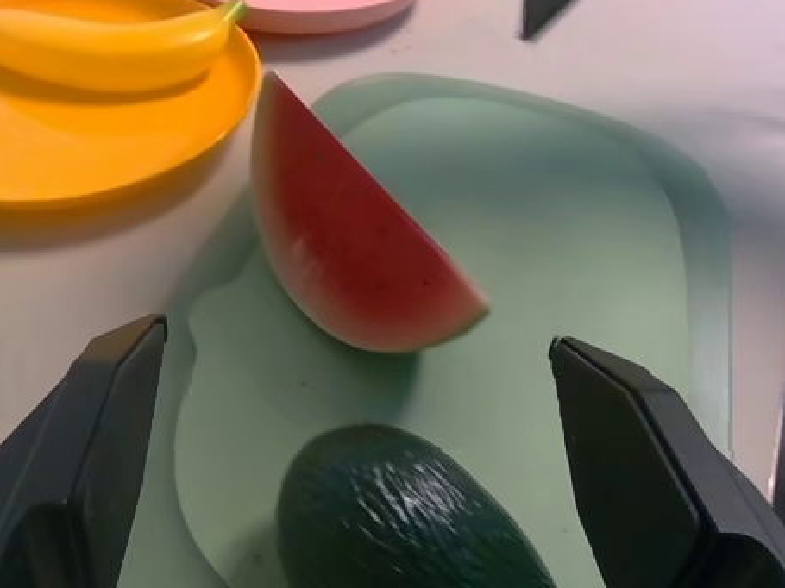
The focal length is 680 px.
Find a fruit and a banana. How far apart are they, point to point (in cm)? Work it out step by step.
Fruit: at (392, 537), depth ≈ 15.5 cm
Banana: at (69, 52), depth ≈ 35.0 cm
Difference across the image ≈ 23.4 cm
Depth difference = 35.0 − 15.5 = 19.5 cm
Total distance = √(difference across the image² + depth difference²) = √(23.4² + 19.5²) = 30.5 cm
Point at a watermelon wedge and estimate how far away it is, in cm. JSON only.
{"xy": [357, 264], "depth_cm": 22.1}
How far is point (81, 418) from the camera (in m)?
0.091
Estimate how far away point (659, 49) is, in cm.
40.9
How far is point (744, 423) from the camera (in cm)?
24.5
